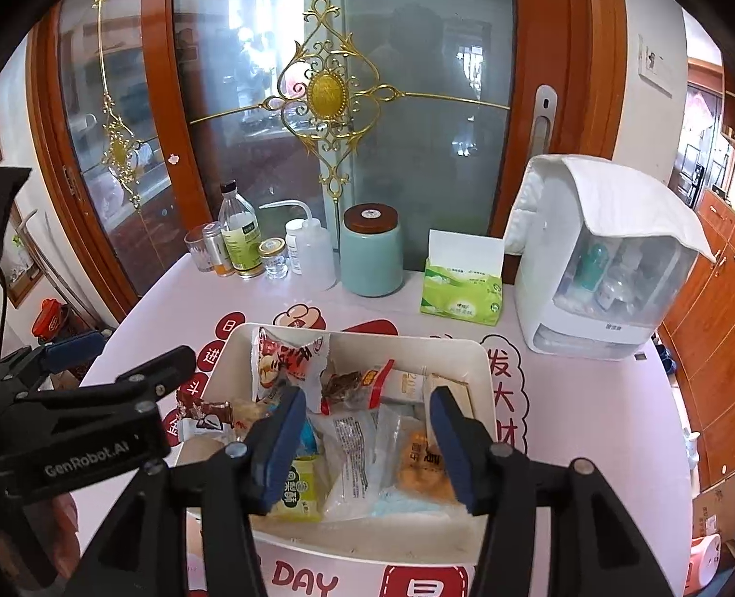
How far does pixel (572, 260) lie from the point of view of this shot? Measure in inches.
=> 12.9 in
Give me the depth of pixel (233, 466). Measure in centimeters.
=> 6.5 cm
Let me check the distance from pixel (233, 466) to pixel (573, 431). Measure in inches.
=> 16.6 in
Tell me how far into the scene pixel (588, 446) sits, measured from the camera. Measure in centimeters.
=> 28.0 cm
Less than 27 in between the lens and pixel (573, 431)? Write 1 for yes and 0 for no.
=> 1
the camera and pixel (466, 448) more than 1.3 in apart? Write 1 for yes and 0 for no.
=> 1
